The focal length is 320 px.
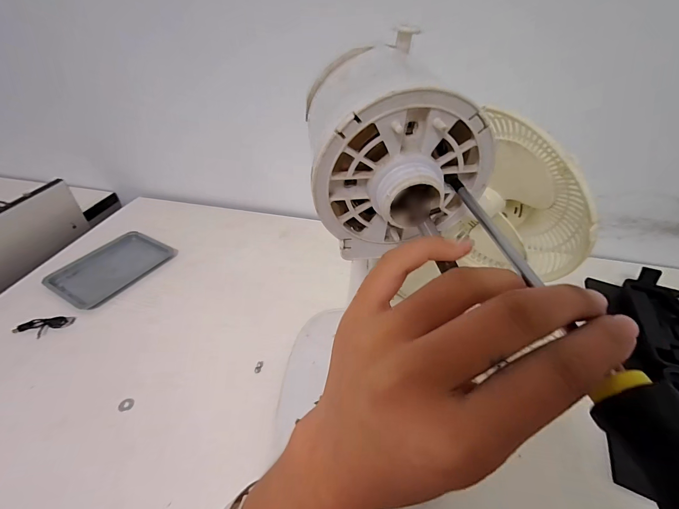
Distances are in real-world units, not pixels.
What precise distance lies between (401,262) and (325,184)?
0.07 m

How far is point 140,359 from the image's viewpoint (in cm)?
44.2

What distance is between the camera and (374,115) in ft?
0.50

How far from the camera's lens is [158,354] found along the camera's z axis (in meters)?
0.45

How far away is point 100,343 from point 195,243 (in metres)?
0.23

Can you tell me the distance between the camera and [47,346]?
17.25 inches

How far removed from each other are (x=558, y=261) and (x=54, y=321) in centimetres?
67.5

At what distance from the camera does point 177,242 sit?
1.993 ft

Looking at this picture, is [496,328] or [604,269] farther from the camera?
[604,269]

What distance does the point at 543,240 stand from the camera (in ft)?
1.23

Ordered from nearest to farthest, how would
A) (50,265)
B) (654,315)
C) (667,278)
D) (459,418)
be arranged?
(459,418)
(654,315)
(50,265)
(667,278)

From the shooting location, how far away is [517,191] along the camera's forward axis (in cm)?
33.0

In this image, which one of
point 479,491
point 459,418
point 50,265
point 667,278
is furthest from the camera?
point 667,278

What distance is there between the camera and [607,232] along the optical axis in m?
0.61

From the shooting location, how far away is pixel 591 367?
9.3cm

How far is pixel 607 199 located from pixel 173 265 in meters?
0.82

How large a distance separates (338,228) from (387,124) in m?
0.07

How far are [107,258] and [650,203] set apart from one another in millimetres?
993

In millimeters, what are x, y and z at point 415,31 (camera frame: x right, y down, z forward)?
(50, -146, 206)

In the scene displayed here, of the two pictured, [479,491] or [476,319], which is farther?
[479,491]

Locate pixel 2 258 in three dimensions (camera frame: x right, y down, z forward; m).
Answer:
(-0.580, 0.007, 0.544)

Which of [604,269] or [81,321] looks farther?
[604,269]

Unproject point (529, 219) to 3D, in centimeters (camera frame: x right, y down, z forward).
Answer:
(22.8, -4.2, 37.9)
